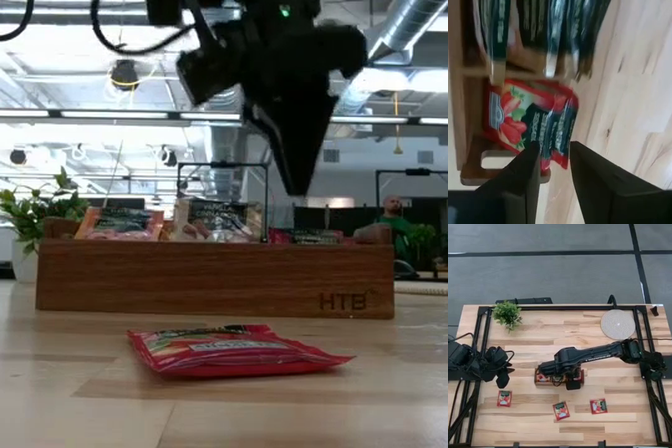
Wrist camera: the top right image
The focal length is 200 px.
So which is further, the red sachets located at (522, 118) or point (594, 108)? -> point (594, 108)
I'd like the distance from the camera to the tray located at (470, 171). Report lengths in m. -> roughly 0.145 m
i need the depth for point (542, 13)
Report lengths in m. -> roughly 0.103 m
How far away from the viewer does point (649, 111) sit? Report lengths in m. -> roughly 0.237 m
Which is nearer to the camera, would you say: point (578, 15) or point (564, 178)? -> point (578, 15)
